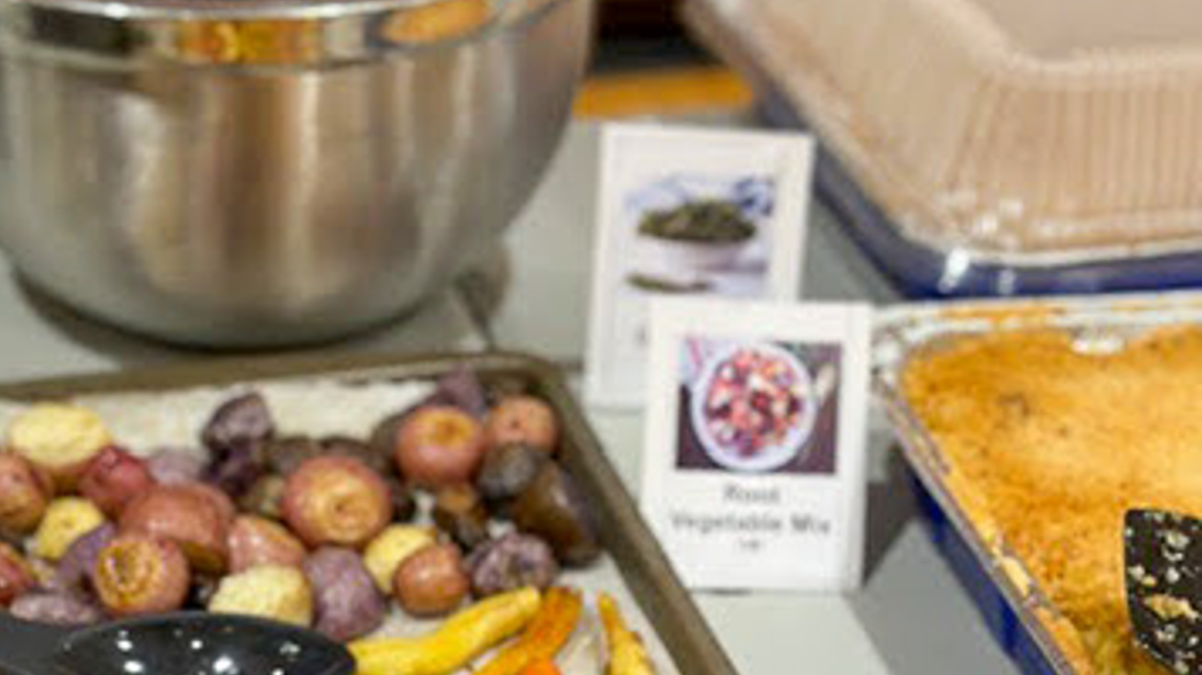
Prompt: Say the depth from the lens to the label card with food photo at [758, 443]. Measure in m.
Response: I'd estimate 1.322 m.

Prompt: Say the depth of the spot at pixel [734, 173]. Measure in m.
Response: I'd estimate 1.397 m.

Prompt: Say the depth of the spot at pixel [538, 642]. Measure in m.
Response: I'd estimate 1.259 m.

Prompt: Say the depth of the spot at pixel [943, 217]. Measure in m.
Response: I'd estimate 1.489 m.

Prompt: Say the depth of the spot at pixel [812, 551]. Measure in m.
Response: I'd estimate 1.330 m.

